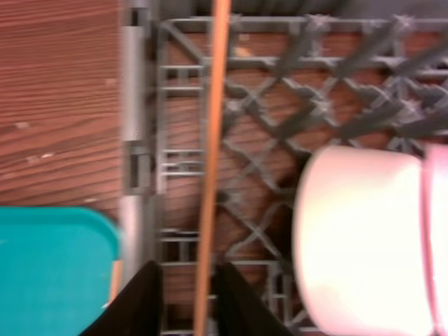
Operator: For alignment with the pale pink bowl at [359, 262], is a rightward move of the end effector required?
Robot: yes
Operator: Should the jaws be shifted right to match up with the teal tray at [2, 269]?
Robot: no
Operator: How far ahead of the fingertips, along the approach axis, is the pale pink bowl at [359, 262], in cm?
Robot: approximately 4.5 centimetres
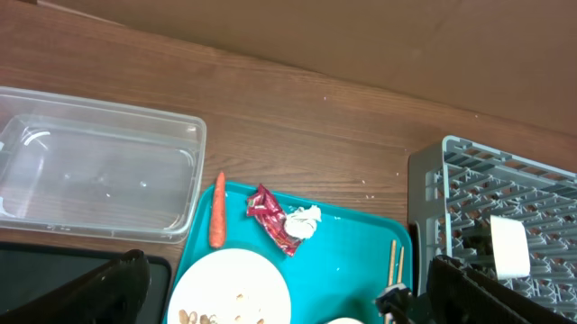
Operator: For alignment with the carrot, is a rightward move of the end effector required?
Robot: no
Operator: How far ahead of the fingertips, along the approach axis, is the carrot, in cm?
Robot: approximately 30.9 centimetres
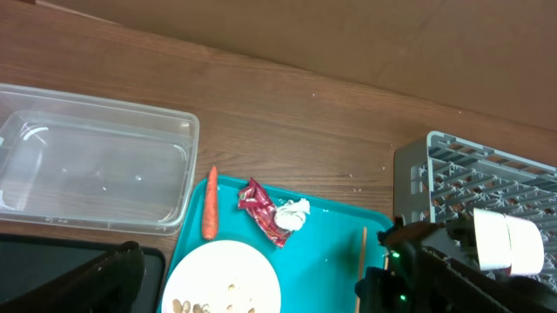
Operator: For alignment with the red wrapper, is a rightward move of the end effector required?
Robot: no
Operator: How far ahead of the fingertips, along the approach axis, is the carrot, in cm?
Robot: approximately 30.8 centimetres
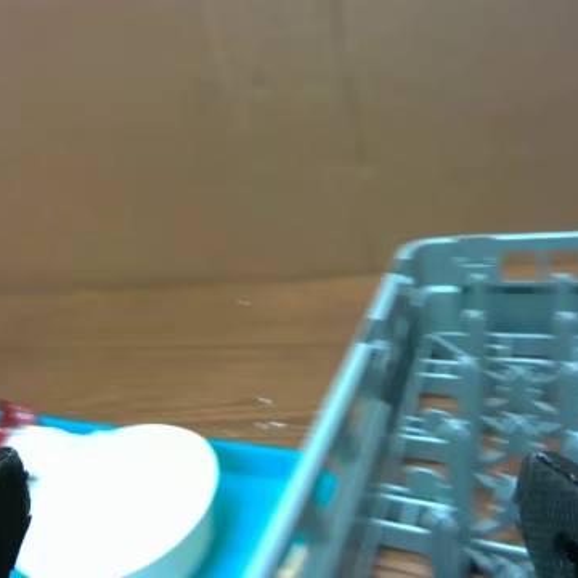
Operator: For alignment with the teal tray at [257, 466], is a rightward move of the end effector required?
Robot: no
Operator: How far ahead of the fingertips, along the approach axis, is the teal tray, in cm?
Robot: approximately 20.7 centimetres
